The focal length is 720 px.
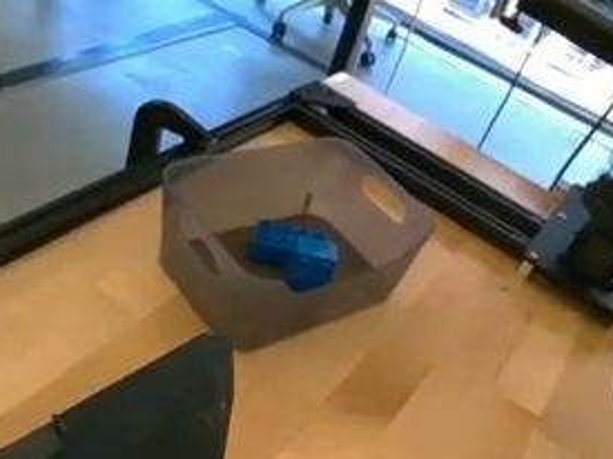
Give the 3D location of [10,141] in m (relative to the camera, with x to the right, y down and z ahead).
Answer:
(-0.915, -0.272, 2.310)

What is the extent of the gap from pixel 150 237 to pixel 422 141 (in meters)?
0.40

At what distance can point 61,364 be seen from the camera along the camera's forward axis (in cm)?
50.2

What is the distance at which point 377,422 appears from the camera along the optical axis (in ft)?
1.77

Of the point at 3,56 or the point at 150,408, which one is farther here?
the point at 3,56

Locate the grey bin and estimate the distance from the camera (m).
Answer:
[286,252], 0.624 m

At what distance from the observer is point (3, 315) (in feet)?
1.71

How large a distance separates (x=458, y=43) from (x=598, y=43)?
2.57 metres

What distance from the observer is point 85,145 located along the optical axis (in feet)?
7.87

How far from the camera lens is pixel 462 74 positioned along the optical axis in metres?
3.46

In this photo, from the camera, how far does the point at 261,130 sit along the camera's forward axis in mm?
808

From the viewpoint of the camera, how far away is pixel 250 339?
0.56m

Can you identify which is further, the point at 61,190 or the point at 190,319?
the point at 61,190

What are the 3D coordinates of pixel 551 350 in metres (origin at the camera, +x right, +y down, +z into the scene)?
(0.234, 0.116, 0.670)

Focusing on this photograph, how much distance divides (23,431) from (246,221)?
0.28m

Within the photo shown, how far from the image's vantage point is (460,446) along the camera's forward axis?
1.788 feet

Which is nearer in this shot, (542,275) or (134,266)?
(134,266)

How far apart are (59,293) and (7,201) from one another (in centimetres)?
166.6
